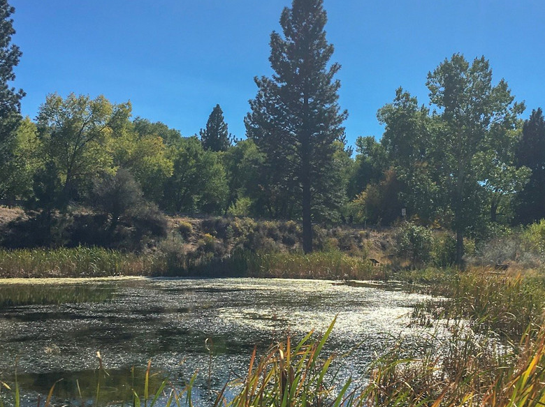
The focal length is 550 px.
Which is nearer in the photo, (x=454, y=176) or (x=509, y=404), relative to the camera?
(x=509, y=404)

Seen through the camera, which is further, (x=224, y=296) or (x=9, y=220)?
(x=9, y=220)

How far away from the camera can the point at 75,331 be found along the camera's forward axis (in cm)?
854

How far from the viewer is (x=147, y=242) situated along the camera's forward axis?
2946 centimetres

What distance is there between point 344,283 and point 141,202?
15297 mm

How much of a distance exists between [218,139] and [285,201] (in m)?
32.0

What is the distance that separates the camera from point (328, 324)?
875 cm

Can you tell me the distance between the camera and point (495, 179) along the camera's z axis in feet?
92.8

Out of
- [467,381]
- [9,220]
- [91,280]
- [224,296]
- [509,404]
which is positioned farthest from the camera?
[9,220]

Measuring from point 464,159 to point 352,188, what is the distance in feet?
80.8

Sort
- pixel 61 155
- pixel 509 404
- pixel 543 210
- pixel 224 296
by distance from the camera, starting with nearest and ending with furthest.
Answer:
pixel 509 404 → pixel 224 296 → pixel 61 155 → pixel 543 210

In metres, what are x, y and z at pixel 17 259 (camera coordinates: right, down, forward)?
(-8.45, 1.85, 18.59)

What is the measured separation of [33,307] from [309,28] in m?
25.0

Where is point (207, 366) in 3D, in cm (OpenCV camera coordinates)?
(-71, 180, 617)

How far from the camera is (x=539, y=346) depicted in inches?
126

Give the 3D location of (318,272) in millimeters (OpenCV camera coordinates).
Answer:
(1766, 2618, 20976)

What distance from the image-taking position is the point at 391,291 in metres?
15.5

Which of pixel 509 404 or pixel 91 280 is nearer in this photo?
pixel 509 404

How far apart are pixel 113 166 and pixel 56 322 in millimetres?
35302

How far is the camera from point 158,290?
15.3 metres

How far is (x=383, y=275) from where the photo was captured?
2088 centimetres

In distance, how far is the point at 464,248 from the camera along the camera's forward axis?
27.8m

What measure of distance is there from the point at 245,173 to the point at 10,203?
914 inches
